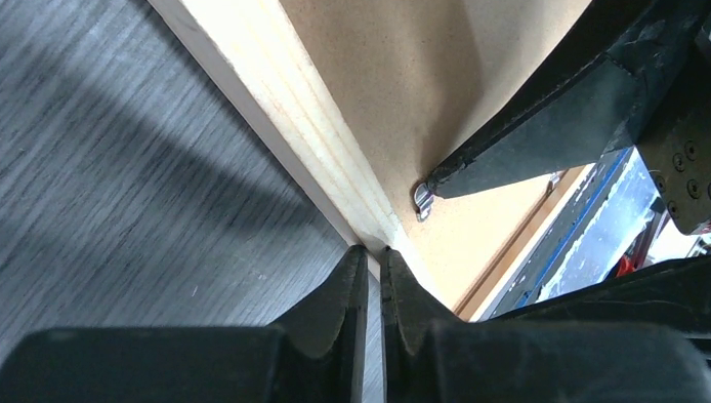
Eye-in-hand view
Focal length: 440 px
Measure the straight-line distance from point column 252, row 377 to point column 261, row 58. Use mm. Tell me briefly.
69 millimetres
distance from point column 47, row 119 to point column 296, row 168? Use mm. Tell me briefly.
Roughly 52 millimetres in a straight line.
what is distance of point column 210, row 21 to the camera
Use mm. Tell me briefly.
I'd say 77 millimetres.
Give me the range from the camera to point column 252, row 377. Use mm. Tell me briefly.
Point column 252, row 377 sits about 32 millimetres away.
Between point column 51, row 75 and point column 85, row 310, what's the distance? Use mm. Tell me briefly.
Estimated: 55 millimetres.
